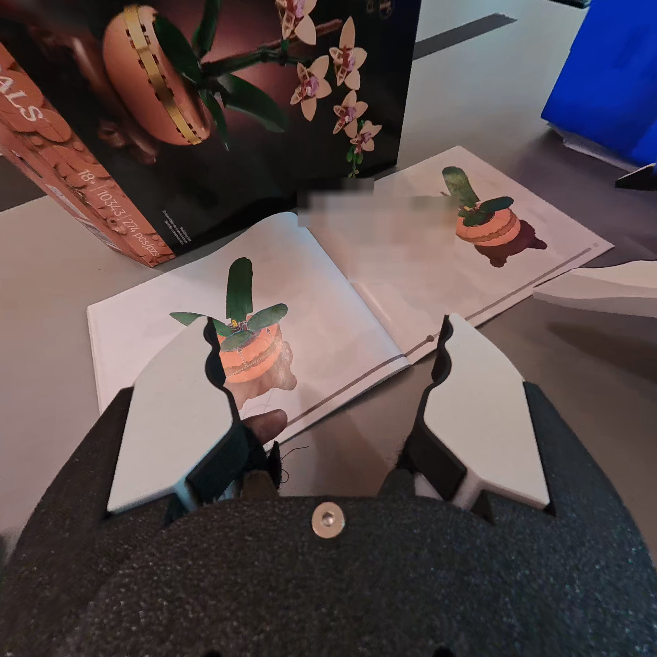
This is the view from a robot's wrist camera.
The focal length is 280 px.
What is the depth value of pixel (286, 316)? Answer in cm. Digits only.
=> 21.3
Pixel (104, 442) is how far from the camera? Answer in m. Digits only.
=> 0.068
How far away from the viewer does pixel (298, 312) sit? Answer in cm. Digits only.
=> 21.4
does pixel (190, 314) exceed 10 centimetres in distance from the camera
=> yep
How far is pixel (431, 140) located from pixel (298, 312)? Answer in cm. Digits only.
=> 25.7
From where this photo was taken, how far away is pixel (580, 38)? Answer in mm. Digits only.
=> 230
